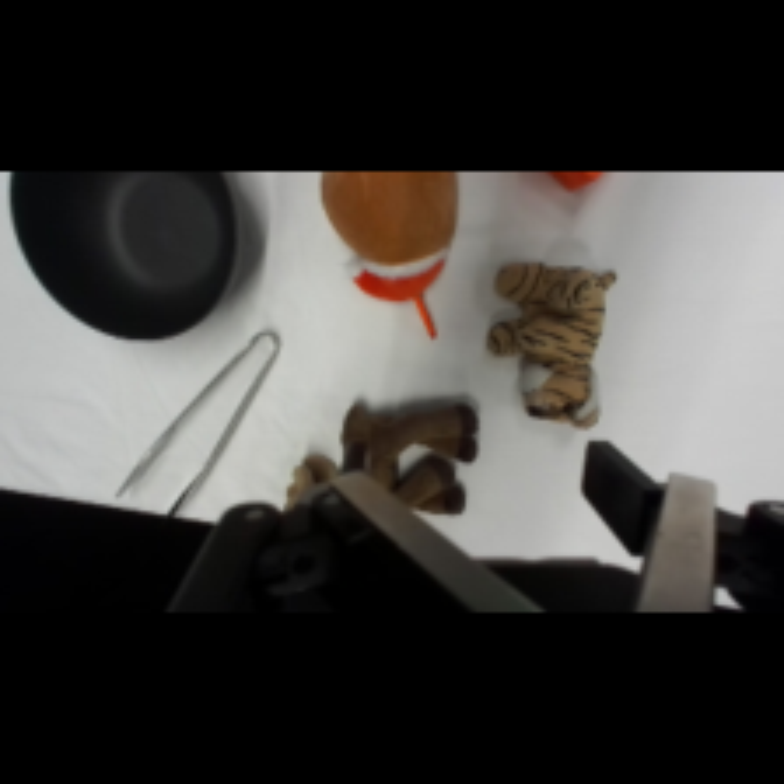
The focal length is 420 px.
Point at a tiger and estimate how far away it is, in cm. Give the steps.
Position in the image: (551, 341)
Edge pixels: (538, 413), (556, 267)
Apparent size = sqrt((556 - 538)**2 + (413 - 267)**2) = 147 px
Actual size ~ 11.9 cm
Depth = focal length * actual size / apparent size = 420 * 11.9 / 147 = 34.0 cm
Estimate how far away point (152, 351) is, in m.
0.411
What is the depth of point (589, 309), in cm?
32.1
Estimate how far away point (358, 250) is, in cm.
32.0
